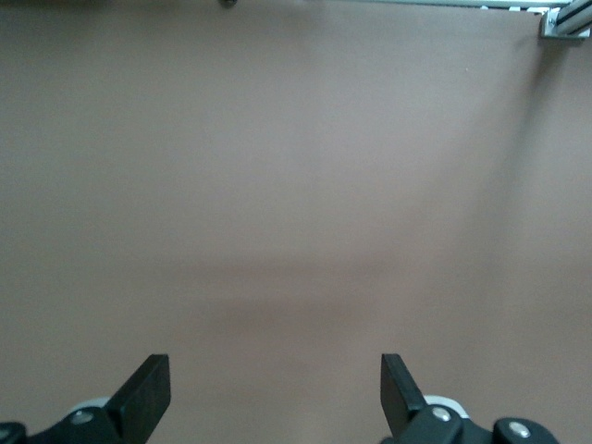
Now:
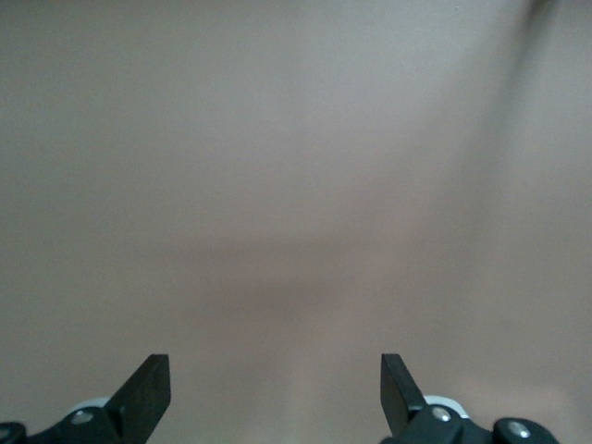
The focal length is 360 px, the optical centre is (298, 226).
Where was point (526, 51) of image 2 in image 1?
[534, 110]
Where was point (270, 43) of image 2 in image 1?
[288, 98]
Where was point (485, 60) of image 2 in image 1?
[494, 118]
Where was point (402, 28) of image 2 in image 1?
[415, 86]
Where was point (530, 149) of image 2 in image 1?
[541, 203]
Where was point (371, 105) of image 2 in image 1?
[384, 159]
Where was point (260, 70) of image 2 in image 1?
[277, 124]
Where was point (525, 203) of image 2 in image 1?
[538, 256]
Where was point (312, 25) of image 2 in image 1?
[328, 82]
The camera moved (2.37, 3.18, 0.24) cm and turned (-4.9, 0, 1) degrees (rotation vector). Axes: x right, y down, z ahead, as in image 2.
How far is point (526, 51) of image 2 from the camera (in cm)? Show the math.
Same point in image 1: (534, 110)
Lens distortion: small
Without the rotation = (534, 110) rotated by (4.9, 0, -1) degrees = (539, 71)
Shift in y = 71 - 51 = 20 px
Pixels from centre = 71 - 226 = -155 px
Depth = (focal length * move down - pixels from centre * move ahead) / shift = (360 * 3.18 - (-155) * 0.24) / 20 = (1144.8 - (-37.2)) / 20 = 1182 / 20 = 59.1 cm
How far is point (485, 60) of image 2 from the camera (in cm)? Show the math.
Same point in image 1: (494, 118)
Lens distortion: small
Without the rotation = (494, 118) rotated by (4.9, 0, -1) degrees = (498, 80)
Shift in y = 80 - 60 = 20 px
Pixels from centre = 80 - 226 = -146 px
Depth = (focal length * move down - pixels from centre * move ahead) / shift = (360 * 3.18 - (-146) * 0.24) / 20 = (1144.8 - (-35.04)) / 20 = 1179.84 / 20 = 59.0 cm
